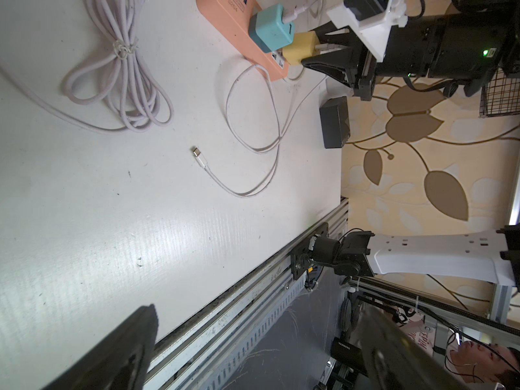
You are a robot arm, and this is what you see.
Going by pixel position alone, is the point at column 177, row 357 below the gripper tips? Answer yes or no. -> Yes
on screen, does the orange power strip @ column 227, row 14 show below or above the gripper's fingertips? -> Above
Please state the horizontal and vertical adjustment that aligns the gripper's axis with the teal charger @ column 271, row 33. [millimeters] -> Right: 16 millimeters, up: 133 millimeters
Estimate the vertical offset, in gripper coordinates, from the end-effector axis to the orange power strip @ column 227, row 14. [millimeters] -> Up: 149 millimeters
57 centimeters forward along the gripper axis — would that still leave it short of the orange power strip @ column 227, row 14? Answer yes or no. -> No
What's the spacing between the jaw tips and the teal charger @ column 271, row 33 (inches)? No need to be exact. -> 12 inches
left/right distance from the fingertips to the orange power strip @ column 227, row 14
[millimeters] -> Left: 35 millimeters
